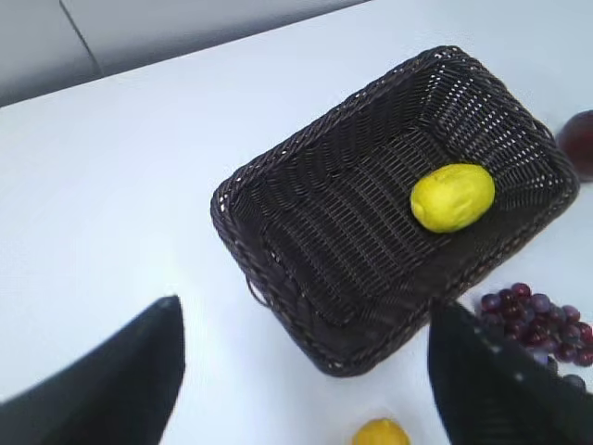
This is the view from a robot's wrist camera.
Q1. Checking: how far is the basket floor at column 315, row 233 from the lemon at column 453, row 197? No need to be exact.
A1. 15 cm

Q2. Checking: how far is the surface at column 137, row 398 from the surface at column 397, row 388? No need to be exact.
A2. 41 cm

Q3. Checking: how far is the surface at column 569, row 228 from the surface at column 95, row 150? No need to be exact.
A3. 53 cm

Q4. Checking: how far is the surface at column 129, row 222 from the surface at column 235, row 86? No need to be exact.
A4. 20 cm

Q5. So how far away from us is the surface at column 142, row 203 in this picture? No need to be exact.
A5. 49 cm

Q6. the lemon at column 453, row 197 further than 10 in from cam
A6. yes

